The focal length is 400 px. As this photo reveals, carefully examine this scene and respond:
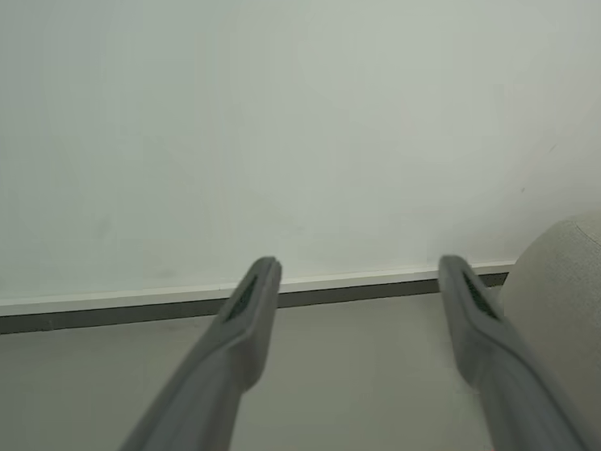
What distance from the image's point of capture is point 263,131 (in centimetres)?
59.0

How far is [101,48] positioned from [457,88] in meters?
0.50

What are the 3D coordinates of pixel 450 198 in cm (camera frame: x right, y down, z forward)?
(28.8, -5.1, 72.4)

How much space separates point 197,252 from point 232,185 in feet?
0.45

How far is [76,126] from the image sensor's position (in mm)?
542

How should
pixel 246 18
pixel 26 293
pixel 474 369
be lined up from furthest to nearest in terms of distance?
pixel 26 293, pixel 246 18, pixel 474 369

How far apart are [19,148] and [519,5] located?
2.389ft

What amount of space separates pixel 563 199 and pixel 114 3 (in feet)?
2.83

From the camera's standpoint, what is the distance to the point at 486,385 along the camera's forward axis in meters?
0.07

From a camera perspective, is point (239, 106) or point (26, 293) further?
point (26, 293)

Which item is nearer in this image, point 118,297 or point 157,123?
point 157,123

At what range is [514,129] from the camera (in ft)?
2.19

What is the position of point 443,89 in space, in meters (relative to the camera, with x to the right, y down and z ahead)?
(0.227, -0.217, 0.606)

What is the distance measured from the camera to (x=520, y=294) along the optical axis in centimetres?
55.4

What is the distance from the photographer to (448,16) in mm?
549

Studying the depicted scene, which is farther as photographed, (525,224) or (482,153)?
(525,224)

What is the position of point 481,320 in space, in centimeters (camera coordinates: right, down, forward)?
(3.7, 2.0, 7.6)

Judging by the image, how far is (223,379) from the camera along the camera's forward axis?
7.4cm

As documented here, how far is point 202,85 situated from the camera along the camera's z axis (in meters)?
0.54

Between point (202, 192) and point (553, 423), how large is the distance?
0.60 meters

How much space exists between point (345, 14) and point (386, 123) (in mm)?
169

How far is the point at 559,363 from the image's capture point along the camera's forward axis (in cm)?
47.8

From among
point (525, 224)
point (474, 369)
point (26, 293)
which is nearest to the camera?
point (474, 369)
